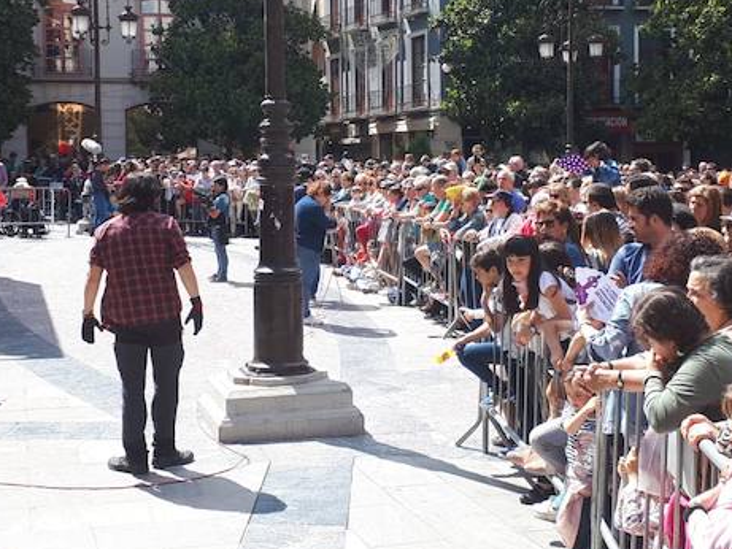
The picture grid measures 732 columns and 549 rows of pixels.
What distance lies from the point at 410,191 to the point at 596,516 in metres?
10.9

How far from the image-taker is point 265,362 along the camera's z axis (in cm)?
812

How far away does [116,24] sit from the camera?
141ft

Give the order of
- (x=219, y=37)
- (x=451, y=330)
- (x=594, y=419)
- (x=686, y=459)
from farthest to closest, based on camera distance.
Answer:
(x=219, y=37), (x=451, y=330), (x=594, y=419), (x=686, y=459)

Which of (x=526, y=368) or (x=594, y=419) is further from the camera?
(x=526, y=368)

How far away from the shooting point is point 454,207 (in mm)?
13439

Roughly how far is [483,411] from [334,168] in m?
14.9

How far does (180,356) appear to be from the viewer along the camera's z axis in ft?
23.6

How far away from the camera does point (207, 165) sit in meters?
27.3

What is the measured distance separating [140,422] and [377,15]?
39.1m

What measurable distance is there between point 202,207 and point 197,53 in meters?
13.2

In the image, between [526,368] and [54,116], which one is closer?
[526,368]

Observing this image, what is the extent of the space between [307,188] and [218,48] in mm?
23228

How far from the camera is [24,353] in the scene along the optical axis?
11548mm

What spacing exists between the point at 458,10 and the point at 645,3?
779 centimetres

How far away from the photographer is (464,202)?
12531 mm

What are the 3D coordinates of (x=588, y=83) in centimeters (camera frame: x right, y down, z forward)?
(698, -601, 3714)

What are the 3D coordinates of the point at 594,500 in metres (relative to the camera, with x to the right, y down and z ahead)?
(0.99, 0.98, 5.25)

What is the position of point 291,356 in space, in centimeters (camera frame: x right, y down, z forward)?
(-51, 55, 813)

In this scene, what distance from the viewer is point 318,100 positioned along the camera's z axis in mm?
38954

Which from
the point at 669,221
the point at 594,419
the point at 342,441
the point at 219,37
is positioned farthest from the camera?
the point at 219,37

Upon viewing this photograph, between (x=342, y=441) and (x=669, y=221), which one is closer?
(x=669, y=221)

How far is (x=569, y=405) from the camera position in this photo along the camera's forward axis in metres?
5.97
